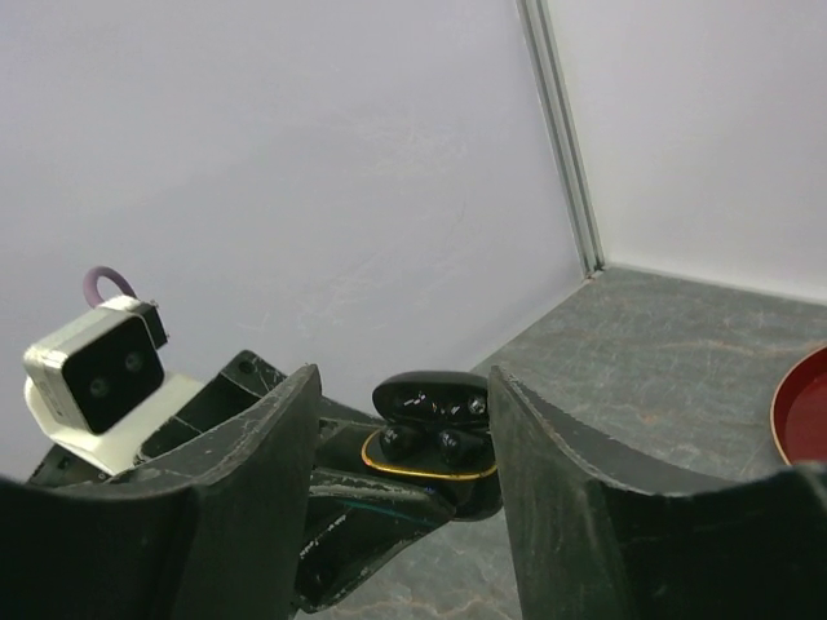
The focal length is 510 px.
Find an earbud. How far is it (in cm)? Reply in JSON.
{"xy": [401, 442], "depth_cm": 18.6}
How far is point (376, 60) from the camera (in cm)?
65.0
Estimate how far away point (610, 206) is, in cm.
83.5
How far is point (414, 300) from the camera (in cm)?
76.6
